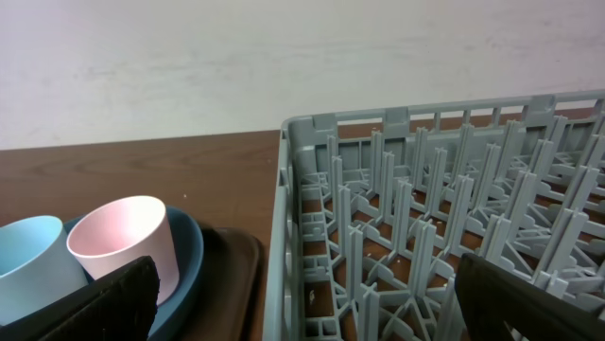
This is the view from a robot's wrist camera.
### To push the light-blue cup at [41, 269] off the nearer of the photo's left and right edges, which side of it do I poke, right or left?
right

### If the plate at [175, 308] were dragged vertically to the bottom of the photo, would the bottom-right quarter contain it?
no

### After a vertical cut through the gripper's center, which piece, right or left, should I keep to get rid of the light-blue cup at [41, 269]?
right

